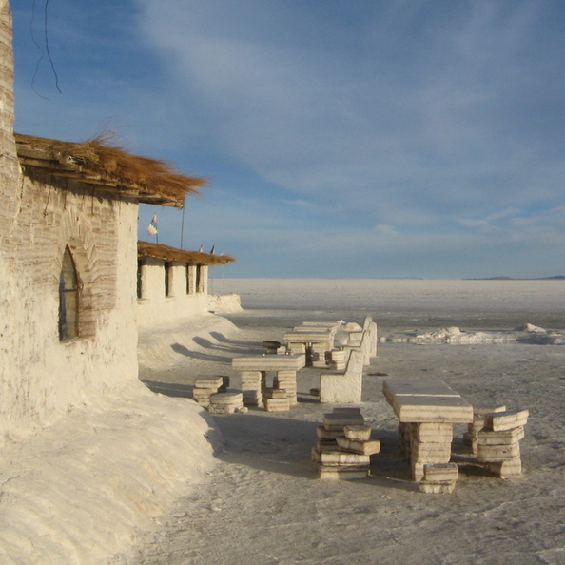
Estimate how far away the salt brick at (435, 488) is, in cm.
689.1
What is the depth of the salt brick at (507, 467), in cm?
741.4
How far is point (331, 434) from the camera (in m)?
7.906
